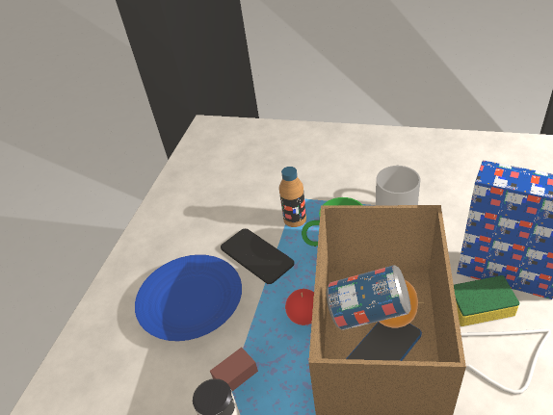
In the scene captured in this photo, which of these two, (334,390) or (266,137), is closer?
(334,390)

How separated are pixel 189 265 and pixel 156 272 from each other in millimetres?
64

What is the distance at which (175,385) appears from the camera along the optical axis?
2.841 ft

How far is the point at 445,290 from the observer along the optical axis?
77.0 cm

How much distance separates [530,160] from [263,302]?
2.288 feet

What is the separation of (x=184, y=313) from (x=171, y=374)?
0.396 ft

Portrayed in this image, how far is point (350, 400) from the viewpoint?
28.96 inches

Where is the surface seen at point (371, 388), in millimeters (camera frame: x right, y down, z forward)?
(130, 248, 707)

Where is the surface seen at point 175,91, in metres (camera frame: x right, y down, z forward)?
(-0.368, -0.424, 1.969)

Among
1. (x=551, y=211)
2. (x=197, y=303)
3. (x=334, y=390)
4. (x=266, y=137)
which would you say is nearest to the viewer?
(x=334, y=390)

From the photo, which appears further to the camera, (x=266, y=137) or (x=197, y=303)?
(x=266, y=137)

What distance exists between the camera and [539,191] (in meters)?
0.78

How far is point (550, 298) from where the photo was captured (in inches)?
35.29

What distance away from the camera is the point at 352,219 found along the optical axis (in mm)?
897

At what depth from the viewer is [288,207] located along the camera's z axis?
1066 mm

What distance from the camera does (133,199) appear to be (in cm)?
260.4

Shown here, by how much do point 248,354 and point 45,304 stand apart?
1.60 meters
